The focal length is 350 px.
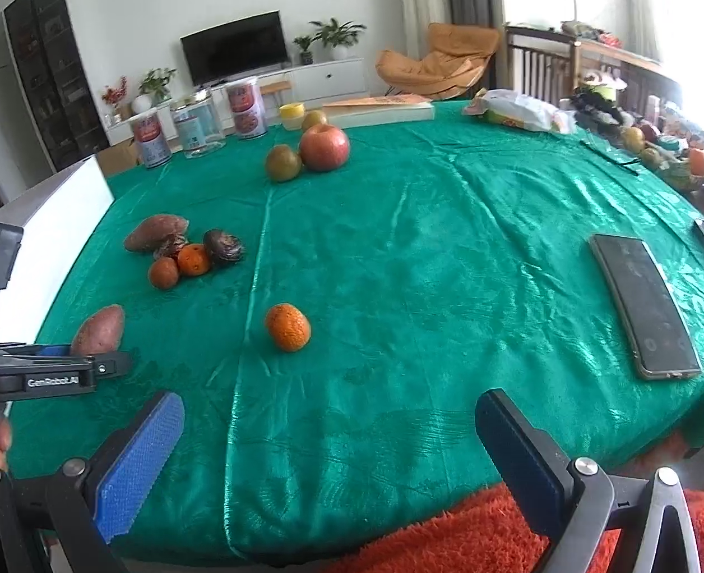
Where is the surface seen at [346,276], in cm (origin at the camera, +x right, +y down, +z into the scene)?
(-0.4, -0.8, 28.4)

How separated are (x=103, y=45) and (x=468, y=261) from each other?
3.520 metres

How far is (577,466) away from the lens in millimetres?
64

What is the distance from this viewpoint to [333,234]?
0.332m

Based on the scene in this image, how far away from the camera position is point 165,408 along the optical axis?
91 mm

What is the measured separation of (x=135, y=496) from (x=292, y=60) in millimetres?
3165

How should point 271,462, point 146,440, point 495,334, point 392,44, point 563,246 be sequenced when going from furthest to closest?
point 392,44, point 563,246, point 495,334, point 271,462, point 146,440

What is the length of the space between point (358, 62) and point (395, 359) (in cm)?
296.5

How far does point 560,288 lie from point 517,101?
1.471 feet

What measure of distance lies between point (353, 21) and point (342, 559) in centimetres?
324.3

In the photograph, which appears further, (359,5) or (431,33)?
(359,5)

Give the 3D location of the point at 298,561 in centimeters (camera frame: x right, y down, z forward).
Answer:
(-2.7, 15.2, 14.5)

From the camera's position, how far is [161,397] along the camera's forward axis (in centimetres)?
9.2

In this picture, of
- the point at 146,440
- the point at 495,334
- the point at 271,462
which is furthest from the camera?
the point at 495,334

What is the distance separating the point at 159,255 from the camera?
31.3 centimetres

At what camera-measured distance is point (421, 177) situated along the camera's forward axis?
1.328 feet

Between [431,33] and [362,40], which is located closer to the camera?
[431,33]

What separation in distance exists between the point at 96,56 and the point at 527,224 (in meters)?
3.525

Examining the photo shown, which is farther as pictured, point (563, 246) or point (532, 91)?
point (532, 91)

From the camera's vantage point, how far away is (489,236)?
30.3cm

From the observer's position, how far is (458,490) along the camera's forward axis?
0.152m

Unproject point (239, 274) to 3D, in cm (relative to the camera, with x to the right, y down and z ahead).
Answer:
(-10.2, -1.1, 30.2)

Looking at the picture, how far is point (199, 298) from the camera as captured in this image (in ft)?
0.930
